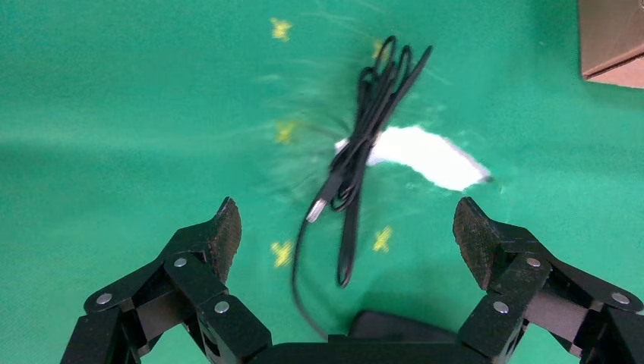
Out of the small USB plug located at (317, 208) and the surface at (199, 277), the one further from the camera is the small USB plug located at (317, 208).
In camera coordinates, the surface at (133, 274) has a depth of 9.6 centimetres.
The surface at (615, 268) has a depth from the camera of 26.5 centimetres.
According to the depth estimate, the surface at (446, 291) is 23.7 centimetres from the camera.
